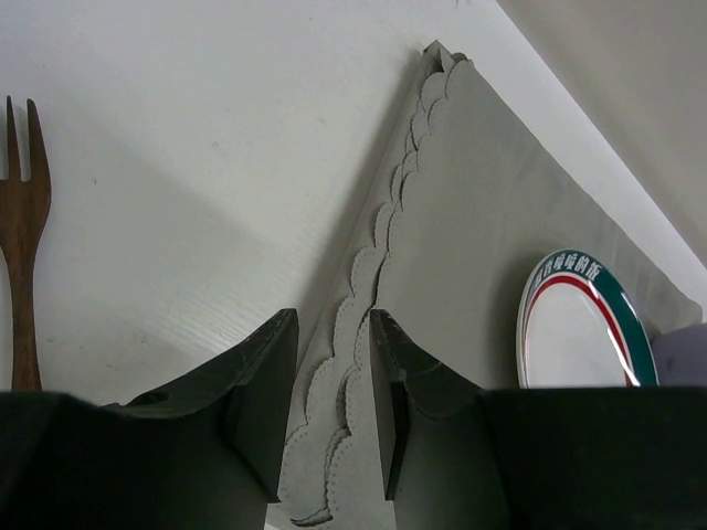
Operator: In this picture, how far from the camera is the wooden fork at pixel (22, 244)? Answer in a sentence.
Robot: I'd say 166mm.
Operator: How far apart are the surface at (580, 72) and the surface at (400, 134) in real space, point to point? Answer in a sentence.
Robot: That's roughly 349mm.
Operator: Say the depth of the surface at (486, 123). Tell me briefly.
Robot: 339mm from the camera.
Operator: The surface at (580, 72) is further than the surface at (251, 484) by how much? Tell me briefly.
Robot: 418mm.
